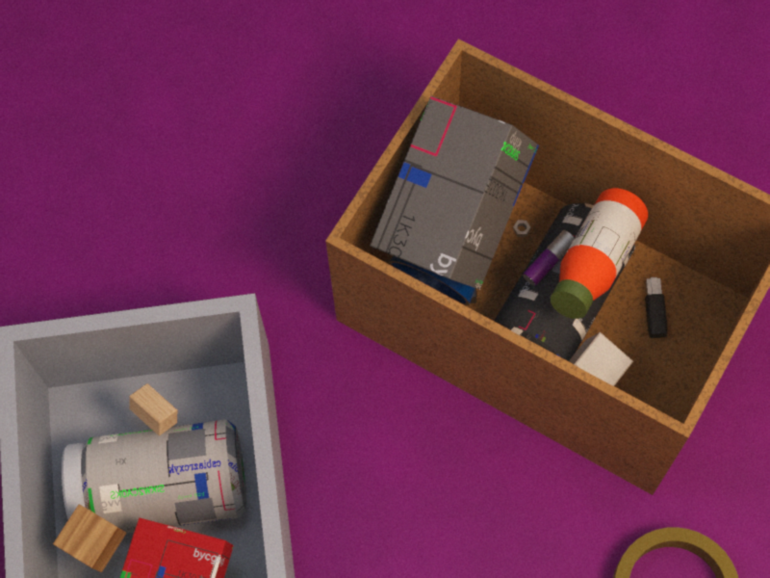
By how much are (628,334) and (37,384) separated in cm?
49.1

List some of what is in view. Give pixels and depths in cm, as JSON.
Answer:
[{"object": "plug", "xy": [655, 309], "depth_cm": 125.3}, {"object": "battery", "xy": [549, 258], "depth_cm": 119.8}]

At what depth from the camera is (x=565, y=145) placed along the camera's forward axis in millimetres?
1213

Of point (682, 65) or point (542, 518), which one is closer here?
point (542, 518)

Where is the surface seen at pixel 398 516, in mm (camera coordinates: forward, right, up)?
(1207, 11, -184)

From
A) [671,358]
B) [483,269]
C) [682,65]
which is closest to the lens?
[483,269]

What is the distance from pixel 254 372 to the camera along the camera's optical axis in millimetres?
1128

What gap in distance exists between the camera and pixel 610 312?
1.266 m

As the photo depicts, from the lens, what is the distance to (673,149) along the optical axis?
1.135 meters

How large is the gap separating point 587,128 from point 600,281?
0.122 metres

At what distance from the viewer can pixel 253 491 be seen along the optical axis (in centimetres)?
121.4

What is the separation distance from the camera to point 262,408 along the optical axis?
1118 mm

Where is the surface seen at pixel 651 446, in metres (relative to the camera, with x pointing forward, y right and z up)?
(1.111, 0.198, -0.117)

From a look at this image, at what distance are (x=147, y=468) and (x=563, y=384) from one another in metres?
0.323

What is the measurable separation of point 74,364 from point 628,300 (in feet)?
1.525

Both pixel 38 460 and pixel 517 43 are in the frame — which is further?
pixel 517 43

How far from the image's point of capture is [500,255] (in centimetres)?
128.7

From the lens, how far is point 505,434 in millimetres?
1231
